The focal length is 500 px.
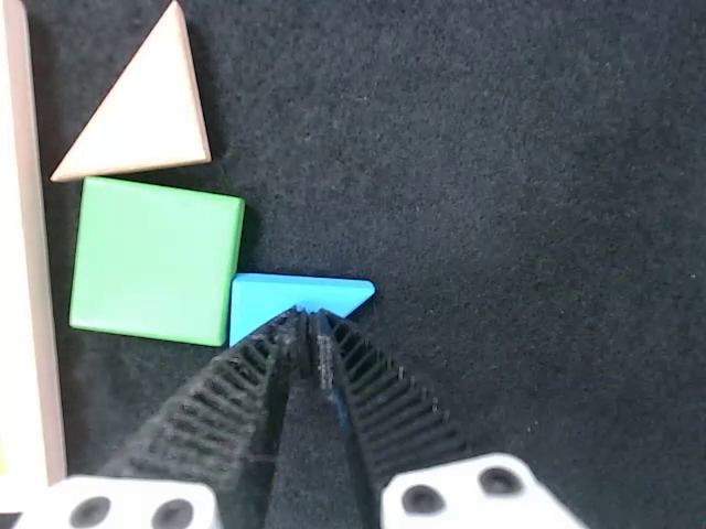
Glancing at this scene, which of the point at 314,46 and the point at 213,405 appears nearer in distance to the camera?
the point at 213,405

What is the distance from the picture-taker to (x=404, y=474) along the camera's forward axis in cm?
8.0

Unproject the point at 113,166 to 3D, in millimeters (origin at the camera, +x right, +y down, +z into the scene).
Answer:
(-59, -23, 119)

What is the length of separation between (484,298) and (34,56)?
12.9 cm

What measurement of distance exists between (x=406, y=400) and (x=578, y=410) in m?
0.069

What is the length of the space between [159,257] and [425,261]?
0.217ft

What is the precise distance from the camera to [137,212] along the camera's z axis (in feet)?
0.383

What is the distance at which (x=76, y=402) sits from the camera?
0.131m

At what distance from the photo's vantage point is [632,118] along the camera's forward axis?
0.429ft

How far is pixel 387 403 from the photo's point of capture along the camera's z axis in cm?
9.6

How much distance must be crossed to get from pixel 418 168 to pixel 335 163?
0.022 metres

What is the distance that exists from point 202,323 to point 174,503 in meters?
0.052

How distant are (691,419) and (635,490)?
0.026 m

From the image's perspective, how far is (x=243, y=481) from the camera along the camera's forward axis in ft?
0.273

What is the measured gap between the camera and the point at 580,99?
13.0 cm

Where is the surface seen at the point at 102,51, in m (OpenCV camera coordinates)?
(-0.064, -0.053, 0.122)

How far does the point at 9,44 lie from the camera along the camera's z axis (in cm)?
11.5

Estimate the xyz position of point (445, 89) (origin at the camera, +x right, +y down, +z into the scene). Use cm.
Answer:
(2.1, -4.5, 12.8)

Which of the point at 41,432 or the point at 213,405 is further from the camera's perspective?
the point at 41,432

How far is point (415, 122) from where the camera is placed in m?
0.128

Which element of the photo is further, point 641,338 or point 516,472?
point 641,338
